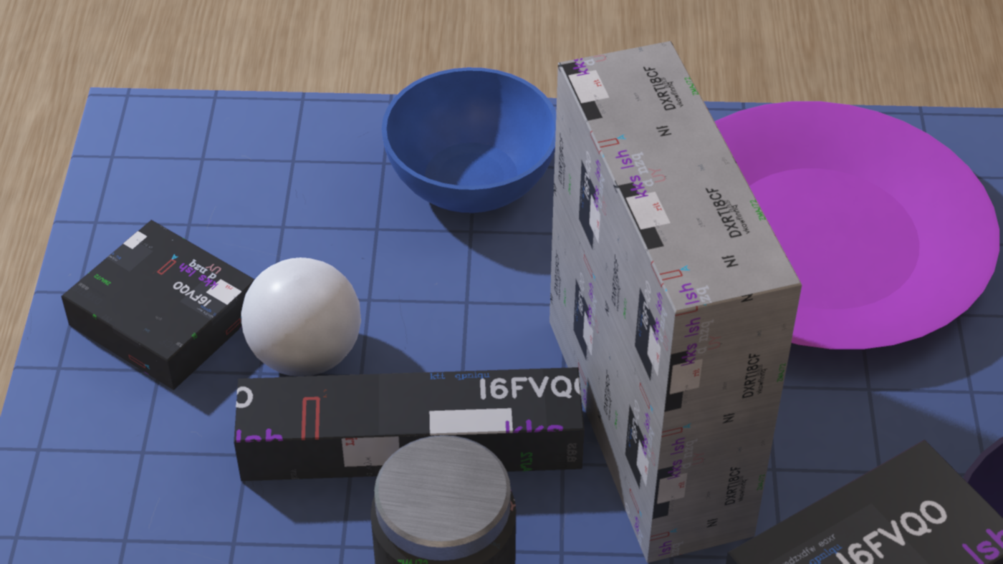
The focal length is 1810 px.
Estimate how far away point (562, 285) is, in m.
1.002
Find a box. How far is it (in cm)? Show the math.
Position in the image: (159, 303)
Endpoints: (99, 263), (225, 341)
Apparent size = sqrt((225 - 99)**2 + (341 - 263)**2) = 148 px
True size ~ 8.8 cm
Depth = focal length * true size / apparent size = 1810 * 8.8 / 148 = 107.6 cm
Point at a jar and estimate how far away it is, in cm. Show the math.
Position in the image: (443, 505)
Endpoints: (372, 499), (514, 499)
Apparent size = 514 - 372 = 142 px
True size ~ 6.7 cm
Depth = focal length * true size / apparent size = 1810 * 6.7 / 142 = 85.4 cm
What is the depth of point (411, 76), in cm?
240.4
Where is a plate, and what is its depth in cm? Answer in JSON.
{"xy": [866, 220], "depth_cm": 110.7}
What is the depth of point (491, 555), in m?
0.853
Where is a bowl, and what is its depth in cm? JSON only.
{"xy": [470, 137], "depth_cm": 115.0}
